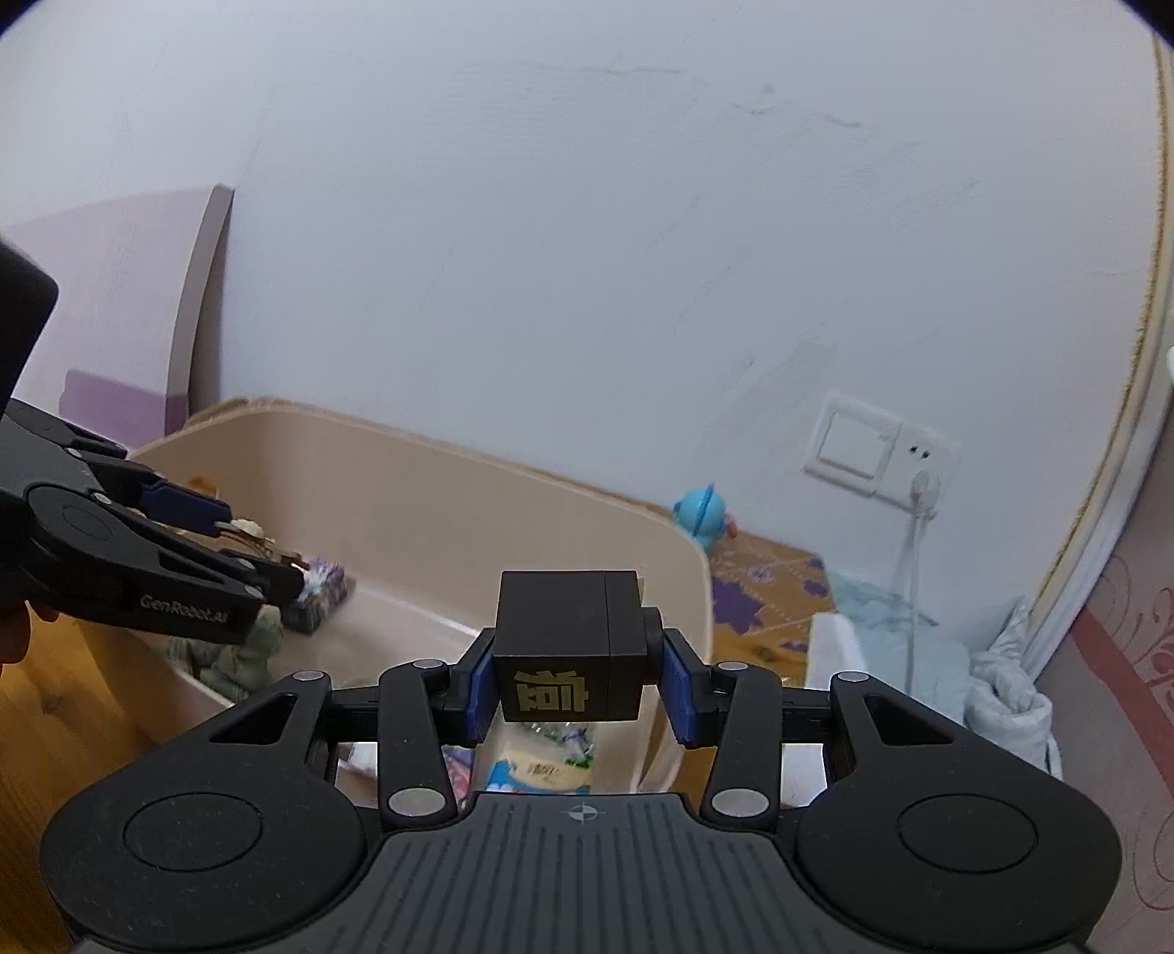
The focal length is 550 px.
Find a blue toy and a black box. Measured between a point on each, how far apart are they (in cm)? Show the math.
Blue toy: pixel (698, 511), depth ≈ 48.5 cm
Black box: pixel (569, 637), depth ≈ 12.1 cm
Offset across the image ≈ 11.1 cm
Depth offset = 48.5 - 12.1 = 36.4 cm
Straight-line distance = √(offset across the image² + depth offset²) = √(11.1² + 36.4²) = 38.1 cm
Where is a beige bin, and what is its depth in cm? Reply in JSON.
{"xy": [425, 521], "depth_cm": 32.4}
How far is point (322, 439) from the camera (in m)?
0.318
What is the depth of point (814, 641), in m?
0.270
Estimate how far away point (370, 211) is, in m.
0.528
